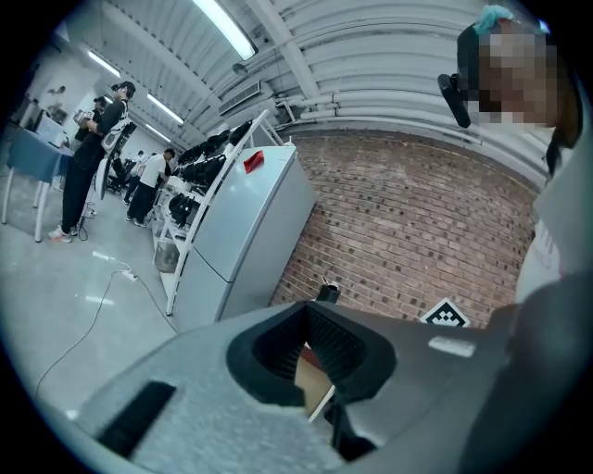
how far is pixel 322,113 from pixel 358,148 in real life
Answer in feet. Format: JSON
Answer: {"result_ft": 2.0}
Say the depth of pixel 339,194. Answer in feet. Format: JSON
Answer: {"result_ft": 4.0}
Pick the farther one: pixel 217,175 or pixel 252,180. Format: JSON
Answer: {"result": "pixel 217,175"}
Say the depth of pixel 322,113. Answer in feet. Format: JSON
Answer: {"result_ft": 4.3}
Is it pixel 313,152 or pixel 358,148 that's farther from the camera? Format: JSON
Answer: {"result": "pixel 313,152"}
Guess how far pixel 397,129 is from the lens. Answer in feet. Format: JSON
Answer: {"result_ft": 3.6}
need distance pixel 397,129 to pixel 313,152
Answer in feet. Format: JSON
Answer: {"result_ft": 3.3}
